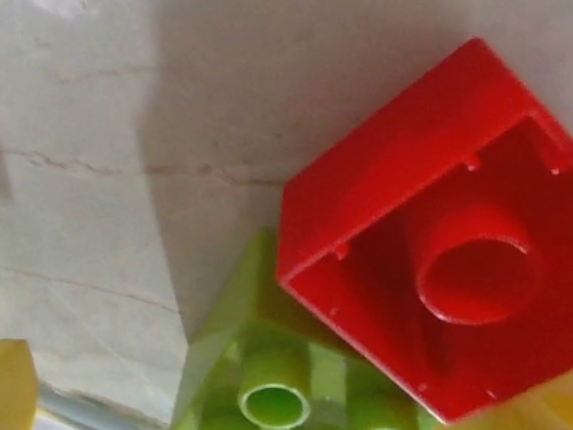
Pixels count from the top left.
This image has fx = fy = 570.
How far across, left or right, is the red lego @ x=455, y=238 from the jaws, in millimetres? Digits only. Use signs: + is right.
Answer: +23
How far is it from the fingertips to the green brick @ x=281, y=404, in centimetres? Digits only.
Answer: 1.5
